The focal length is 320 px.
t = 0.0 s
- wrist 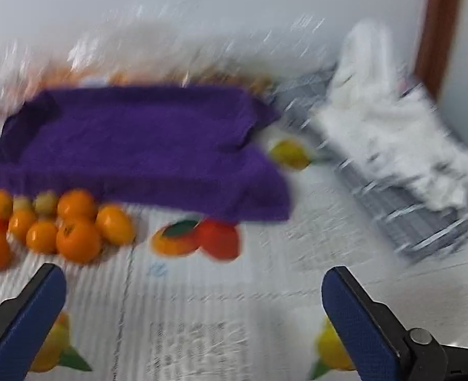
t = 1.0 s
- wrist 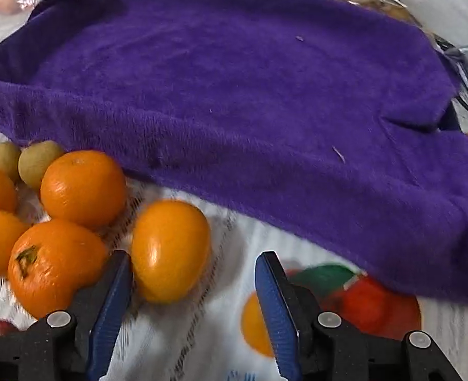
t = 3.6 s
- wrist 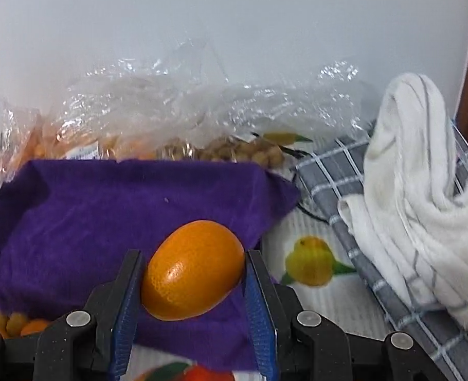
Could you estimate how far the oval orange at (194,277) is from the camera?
10.0cm

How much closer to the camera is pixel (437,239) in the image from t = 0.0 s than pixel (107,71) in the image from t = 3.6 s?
12.3cm

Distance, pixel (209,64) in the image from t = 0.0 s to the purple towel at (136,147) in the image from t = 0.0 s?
18.4cm

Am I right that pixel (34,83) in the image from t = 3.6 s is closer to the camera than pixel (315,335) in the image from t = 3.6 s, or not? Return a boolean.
false

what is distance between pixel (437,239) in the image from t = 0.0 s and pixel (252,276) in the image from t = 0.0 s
19.2cm

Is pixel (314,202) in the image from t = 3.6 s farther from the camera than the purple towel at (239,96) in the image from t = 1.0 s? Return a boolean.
true

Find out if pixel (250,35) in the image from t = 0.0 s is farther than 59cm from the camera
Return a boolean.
false

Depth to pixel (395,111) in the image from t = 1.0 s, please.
18.4cm

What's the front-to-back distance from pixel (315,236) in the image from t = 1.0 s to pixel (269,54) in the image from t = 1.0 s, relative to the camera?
8.9cm

